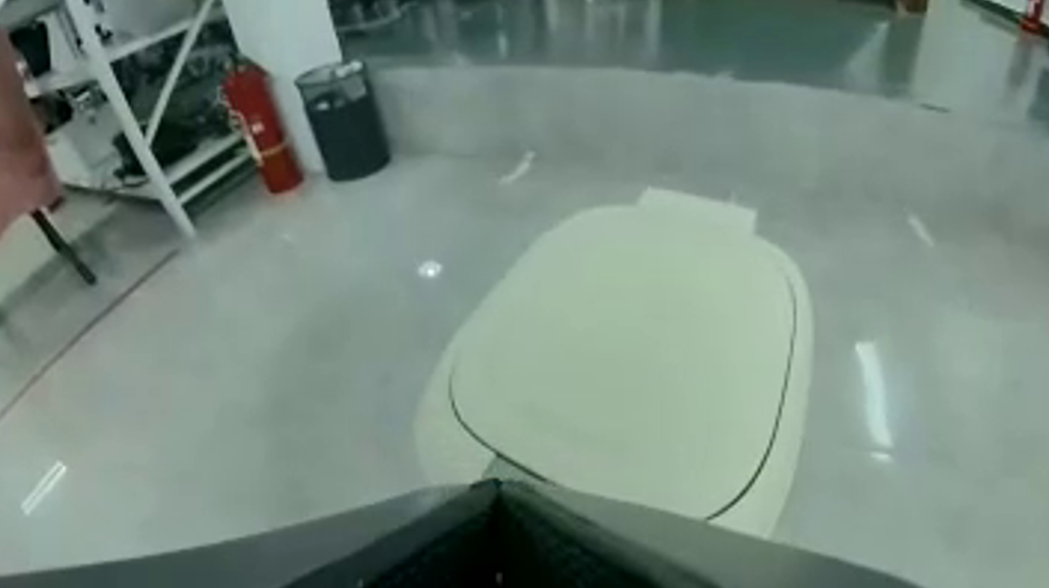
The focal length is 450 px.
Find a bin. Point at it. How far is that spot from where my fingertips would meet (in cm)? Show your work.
Where the fingertips would meet: at (477, 481), depth ~ 10.7 cm
Bin: at (640, 354), depth ~ 25.5 cm
Ahead = object depth - fingertip depth = 25.5 - 10.7 = 14.8 cm
Right of the fingertips ~ 8.7 cm
Down from the fingertips ~ -0.4 cm
Straight-line distance = sqrt(ahead**2 + right**2 + down**2) = sqrt(14.8**2 + 8.7**2 + (-0.4)**2) = 17.2 cm
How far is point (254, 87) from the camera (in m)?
1.19
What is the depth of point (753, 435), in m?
0.21
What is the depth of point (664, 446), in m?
0.21
